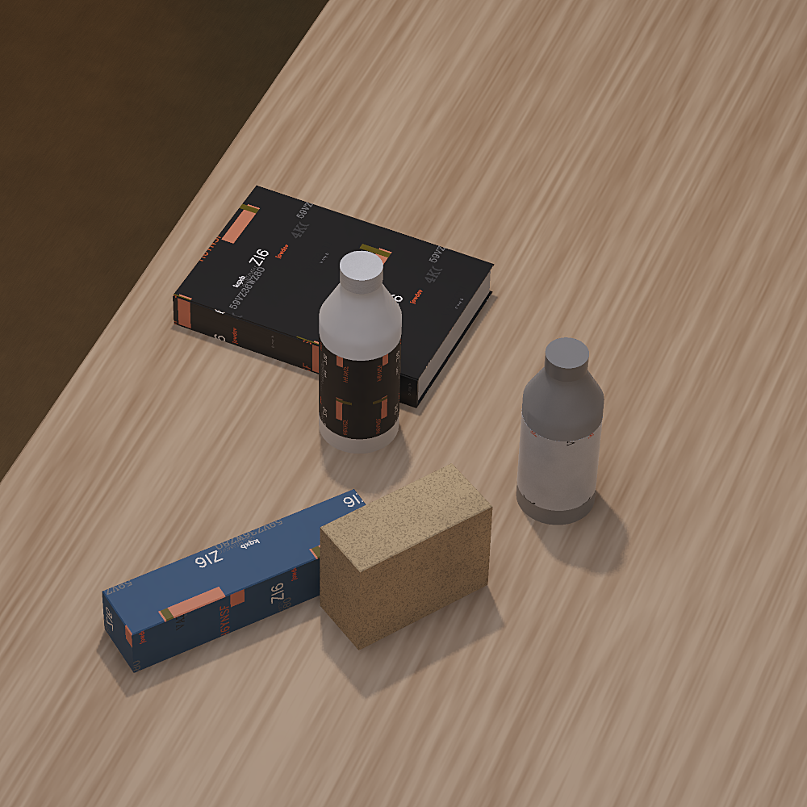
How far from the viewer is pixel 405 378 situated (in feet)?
7.506

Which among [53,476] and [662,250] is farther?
[662,250]

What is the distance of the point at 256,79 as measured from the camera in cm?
375.7

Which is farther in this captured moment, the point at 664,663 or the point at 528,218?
the point at 528,218

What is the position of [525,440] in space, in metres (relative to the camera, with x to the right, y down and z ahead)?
(0.085, 0.025, 2.187)

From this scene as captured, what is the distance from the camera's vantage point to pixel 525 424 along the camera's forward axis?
85.75 inches

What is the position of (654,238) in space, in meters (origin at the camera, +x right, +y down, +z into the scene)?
(0.194, -0.128, 2.439)

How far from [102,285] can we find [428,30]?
3.199 feet

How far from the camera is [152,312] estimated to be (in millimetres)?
2369

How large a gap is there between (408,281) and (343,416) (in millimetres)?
156

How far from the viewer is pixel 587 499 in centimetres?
222.2

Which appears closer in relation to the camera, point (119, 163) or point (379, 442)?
point (379, 442)

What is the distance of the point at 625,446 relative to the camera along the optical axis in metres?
2.282

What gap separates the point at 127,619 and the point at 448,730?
226mm

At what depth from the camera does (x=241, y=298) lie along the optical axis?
2.339 m

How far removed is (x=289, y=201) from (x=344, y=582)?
41.2cm

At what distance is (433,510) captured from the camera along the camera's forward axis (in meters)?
2.123
